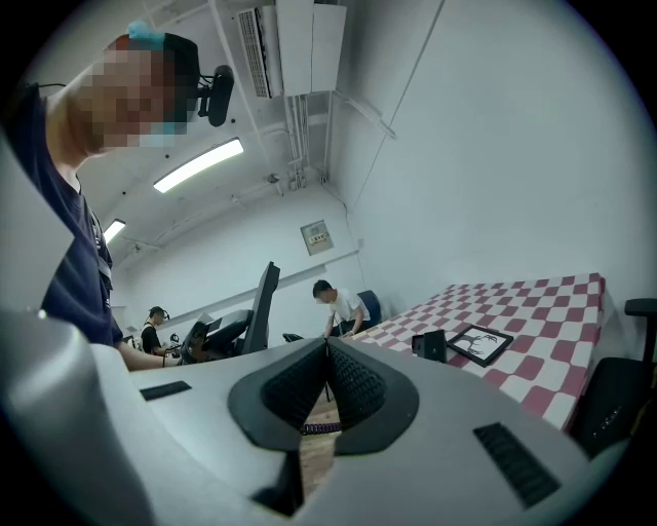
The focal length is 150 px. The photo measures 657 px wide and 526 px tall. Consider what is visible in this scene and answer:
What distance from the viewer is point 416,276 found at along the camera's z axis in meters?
1.488

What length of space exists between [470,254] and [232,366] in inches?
48.12

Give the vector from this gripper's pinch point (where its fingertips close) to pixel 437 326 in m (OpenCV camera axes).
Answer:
(0.528, 0.258, 0.512)

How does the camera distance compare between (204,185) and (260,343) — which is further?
(204,185)

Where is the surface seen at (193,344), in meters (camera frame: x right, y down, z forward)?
(-0.209, 0.130, 0.178)

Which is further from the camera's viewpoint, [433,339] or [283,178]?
[283,178]

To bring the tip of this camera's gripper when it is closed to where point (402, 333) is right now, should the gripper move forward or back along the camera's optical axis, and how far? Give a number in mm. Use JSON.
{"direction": "forward", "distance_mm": 611}

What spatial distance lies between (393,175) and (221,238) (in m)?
3.078

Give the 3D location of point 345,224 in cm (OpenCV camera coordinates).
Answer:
(31.8, -68.4, 286.0)

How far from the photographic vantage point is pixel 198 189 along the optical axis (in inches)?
80.46

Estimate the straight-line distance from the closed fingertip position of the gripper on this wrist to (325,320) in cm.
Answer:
274.3

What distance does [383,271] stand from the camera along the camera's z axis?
7.398 feet

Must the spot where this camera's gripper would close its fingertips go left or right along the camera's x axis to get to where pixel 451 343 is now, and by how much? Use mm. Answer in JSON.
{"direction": "right", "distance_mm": 453}

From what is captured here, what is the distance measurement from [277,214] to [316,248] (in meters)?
1.005

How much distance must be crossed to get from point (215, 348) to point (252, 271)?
2754mm

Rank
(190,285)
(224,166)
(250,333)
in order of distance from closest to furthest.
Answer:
(250,333) < (224,166) < (190,285)

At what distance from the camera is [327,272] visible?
276.5cm

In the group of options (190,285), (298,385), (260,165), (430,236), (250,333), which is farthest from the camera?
(190,285)

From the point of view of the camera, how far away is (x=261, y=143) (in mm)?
1588

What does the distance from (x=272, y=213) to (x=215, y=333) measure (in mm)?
2979

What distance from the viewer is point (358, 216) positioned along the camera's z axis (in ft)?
7.930

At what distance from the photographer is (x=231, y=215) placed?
2.769 metres

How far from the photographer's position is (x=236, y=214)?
9.108 ft

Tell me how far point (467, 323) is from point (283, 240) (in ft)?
8.952

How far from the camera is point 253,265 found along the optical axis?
2.663 metres

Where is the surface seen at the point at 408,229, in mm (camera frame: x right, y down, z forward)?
(763, -300, 1380)

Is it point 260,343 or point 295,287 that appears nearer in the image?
point 260,343
